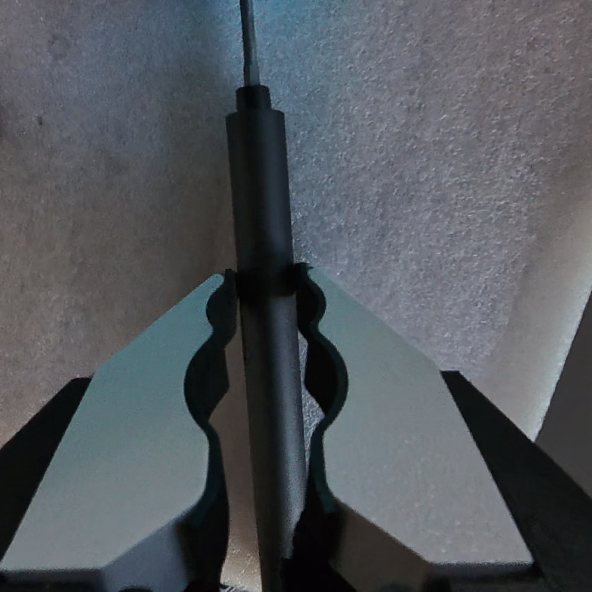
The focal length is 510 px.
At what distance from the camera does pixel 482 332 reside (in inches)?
5.97

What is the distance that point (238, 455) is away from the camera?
0.166 meters

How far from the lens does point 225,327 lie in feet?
0.416

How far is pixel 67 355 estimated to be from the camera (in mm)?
170

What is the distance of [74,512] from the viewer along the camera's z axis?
6.8 centimetres

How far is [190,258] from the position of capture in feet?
0.527

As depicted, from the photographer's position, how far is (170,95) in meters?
0.156

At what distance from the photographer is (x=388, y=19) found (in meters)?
0.146

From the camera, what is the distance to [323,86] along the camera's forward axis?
0.150m
